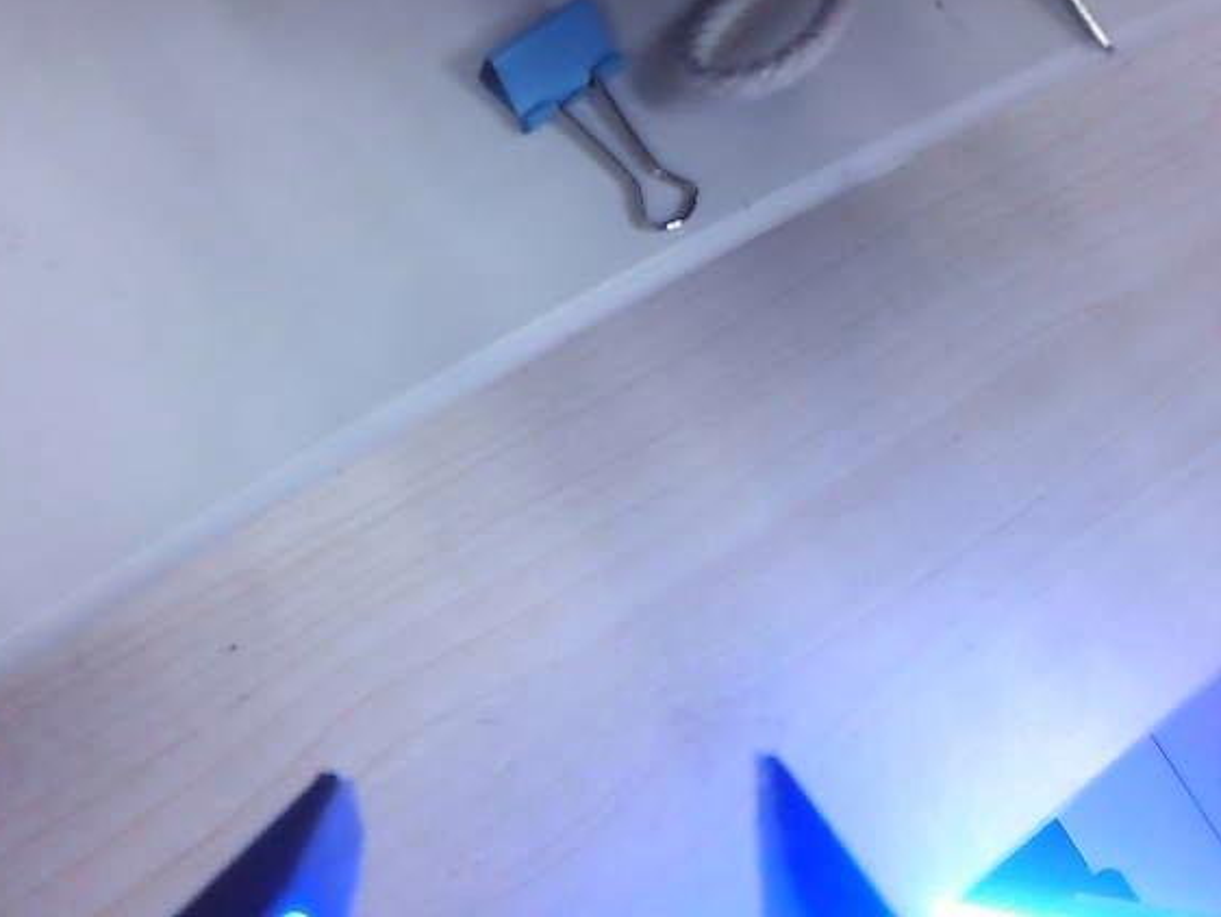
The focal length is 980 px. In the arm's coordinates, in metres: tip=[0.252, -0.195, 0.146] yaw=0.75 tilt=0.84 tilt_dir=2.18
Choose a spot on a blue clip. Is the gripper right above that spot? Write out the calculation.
Blue clip: pixel (555, 64)
Going straight down, the gripper lands at: (510, 752)
Error right in the image ≈ -0.002 m
Error up in the image ≈ 0.129 m
Image right, in the arm's axes = (cos(yaw), sin(yaw)) = (cos(0.75), sin(0.75)) = (0.732, 0.682)
Image up, in the arm's axes = (-sin(yaw), cos(yaw)) = (-0.682, 0.732)
Move = error right × image right + error up × image up = -0.002 × (0.732, 0.682) + 0.129 × (-0.682, 0.732) = (-0.089, 0.093) m
New position = tip + move = (0.252, -0.195) + (-0.089, 0.093) = (0.163, -0.102) m
Length of the move = √((-0.089)² + 0.093²) = 0.129 m
Lined up (within 0.02 m)? 0.129 ≥ 0.02, so no
